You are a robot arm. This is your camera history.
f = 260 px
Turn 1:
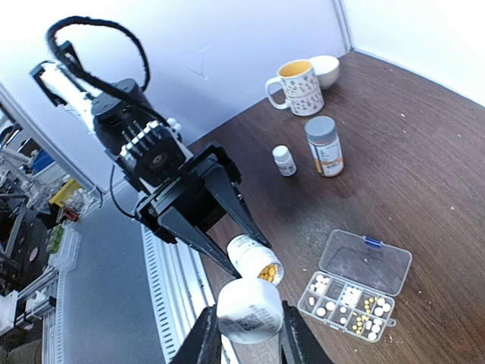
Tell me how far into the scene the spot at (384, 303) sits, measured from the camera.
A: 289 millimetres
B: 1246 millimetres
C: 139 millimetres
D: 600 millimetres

A

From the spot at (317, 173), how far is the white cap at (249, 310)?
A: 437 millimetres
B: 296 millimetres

A

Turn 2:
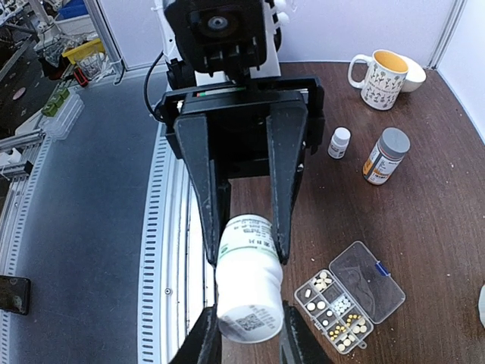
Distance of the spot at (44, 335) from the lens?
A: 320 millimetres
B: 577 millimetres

A

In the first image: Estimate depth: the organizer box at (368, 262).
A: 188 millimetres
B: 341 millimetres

B

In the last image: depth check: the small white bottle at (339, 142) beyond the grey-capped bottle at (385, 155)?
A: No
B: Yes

B

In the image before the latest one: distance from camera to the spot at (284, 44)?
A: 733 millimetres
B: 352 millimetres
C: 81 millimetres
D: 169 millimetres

A

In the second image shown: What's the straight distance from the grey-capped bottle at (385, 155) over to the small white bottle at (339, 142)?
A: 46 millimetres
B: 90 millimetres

B

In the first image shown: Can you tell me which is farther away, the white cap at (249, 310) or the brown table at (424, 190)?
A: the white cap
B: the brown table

B

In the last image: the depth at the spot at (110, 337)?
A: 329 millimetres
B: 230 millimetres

A

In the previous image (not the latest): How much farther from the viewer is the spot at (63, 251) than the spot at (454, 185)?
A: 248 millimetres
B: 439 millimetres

A

